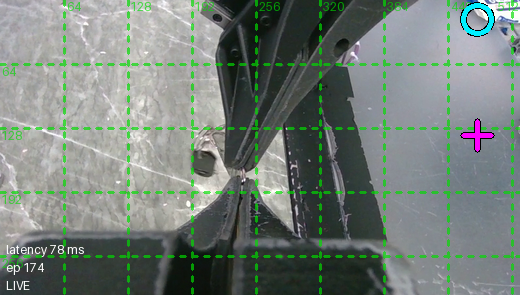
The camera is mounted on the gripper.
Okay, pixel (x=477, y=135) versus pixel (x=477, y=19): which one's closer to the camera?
pixel (x=477, y=135)
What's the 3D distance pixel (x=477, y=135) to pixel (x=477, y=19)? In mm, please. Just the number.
323
